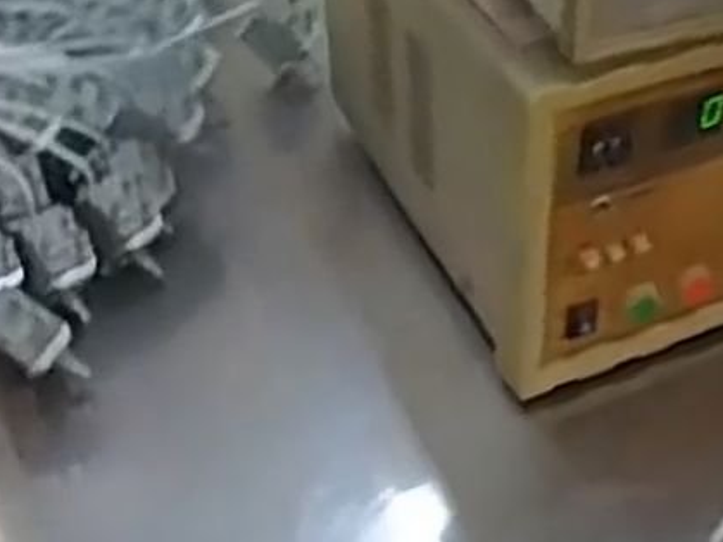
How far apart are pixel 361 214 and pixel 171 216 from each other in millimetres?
103

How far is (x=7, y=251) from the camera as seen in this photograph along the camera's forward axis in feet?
1.987

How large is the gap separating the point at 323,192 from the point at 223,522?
240 mm

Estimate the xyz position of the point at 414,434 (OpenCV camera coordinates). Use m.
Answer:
(0.025, 0.073, 0.574)

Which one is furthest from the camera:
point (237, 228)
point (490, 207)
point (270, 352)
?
point (237, 228)

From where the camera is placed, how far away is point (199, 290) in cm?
64.7

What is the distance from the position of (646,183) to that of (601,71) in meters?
0.074

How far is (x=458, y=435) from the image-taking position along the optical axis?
581 millimetres

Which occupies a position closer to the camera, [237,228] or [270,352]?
[270,352]

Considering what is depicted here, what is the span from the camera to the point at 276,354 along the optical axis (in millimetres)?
608

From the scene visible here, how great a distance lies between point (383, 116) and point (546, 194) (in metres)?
0.170

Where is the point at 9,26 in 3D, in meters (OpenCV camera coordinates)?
(-0.205, -0.144, 0.750)

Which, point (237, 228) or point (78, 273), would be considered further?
point (237, 228)

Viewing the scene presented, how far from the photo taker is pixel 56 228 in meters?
0.611

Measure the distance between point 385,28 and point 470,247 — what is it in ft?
0.382

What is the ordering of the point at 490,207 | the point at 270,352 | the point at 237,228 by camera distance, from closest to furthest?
1. the point at 490,207
2. the point at 270,352
3. the point at 237,228

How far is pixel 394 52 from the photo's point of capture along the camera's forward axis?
1.976ft

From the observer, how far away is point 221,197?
0.729m

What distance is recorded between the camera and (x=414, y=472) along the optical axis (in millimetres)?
557

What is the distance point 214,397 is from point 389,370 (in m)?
0.080

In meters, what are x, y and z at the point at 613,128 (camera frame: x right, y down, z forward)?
(0.102, -0.057, 0.498)

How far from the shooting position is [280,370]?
0.601m
